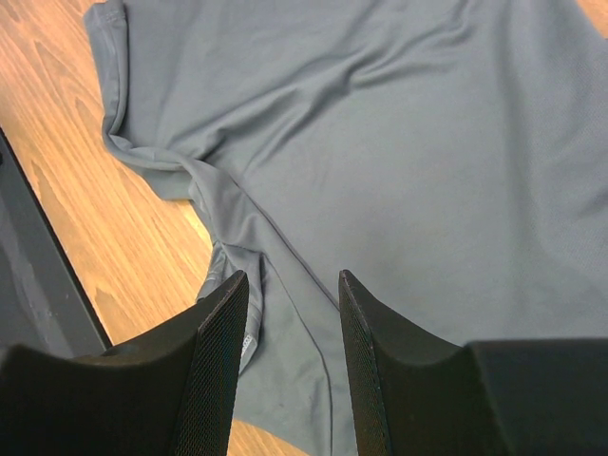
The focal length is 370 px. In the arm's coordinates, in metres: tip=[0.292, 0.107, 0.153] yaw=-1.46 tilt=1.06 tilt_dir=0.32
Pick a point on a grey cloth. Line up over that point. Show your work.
Grey cloth: pixel (414, 144)
Spot straight below the gripper: (364, 282)
Error right in the picture ≈ 0.041 m
Error up in the picture ≈ 0.101 m
Picture right, in the arm's axes = (cos(yaw), sin(yaw)) = (cos(-1.46), sin(-1.46)) = (0.111, -0.994)
Picture up, in the arm's axes = (-sin(yaw), cos(yaw)) = (0.994, 0.111)
Move = error right × picture right + error up × picture up = 0.041 × (0.111, -0.994) + 0.101 × (0.994, 0.111) = (0.105, -0.030) m
Target = tip + move = (0.292, 0.107) + (0.105, -0.030) = (0.397, 0.077) m
Distance to move = √(0.105² + (-0.030)²) = 0.109 m
Already lined up (within 0.02 m)? 0.109 ≥ 0.02, so no
